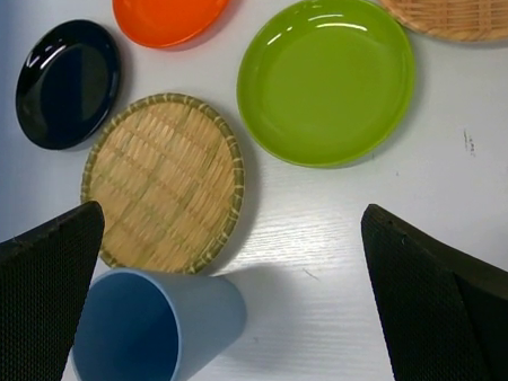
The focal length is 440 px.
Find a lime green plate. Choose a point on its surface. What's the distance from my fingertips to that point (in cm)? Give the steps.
Where the fingertips would meet: at (230, 212), depth ≈ 14.9 cm
Lime green plate: at (327, 77), depth ≈ 37.8 cm
Ahead = object depth − fingertip depth = 37.8 − 14.9 = 22.9 cm
Right of the fingertips ≈ 7.4 cm
Down from the fingertips ≈ -8.6 cm
Distance = √(ahead² + right² + down²) = √(22.9² + 7.4² + (-8.6)²) = 25.6 cm
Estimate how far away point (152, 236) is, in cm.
41.4
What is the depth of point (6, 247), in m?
0.10
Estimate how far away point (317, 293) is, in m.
0.36
